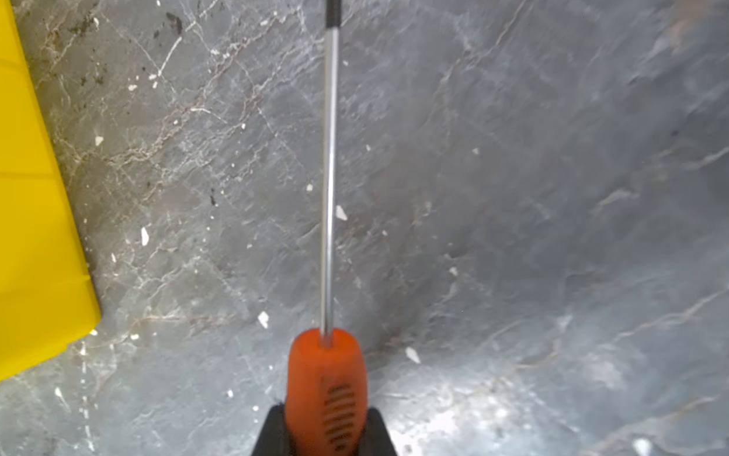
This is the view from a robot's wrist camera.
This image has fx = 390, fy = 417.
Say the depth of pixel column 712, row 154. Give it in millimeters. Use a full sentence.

The estimated depth of pixel column 712, row 154 from the camera is 137 mm.

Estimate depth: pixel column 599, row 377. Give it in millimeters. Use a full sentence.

In this image, the depth of pixel column 599, row 377 is roughly 146 mm.

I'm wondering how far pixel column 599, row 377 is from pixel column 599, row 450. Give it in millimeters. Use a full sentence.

distance from pixel column 599, row 450 to pixel column 599, row 377 is roughly 23 mm

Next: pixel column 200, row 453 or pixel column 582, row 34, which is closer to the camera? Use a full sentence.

Comparing how far pixel column 200, row 453 and pixel column 582, row 34 are from the camera, the nearer is pixel column 582, row 34.

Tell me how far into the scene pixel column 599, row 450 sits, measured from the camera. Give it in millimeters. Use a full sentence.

The estimated depth of pixel column 599, row 450 from the camera is 147 mm.

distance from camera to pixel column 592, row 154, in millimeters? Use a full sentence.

Measured from the camera, pixel column 592, row 154 is 141 mm away.

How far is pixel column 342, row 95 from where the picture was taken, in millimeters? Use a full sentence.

The depth of pixel column 342, row 95 is 148 mm.

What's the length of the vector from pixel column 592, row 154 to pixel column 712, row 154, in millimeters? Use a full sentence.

A straight line from pixel column 592, row 154 to pixel column 712, row 154 would be 35 mm long.

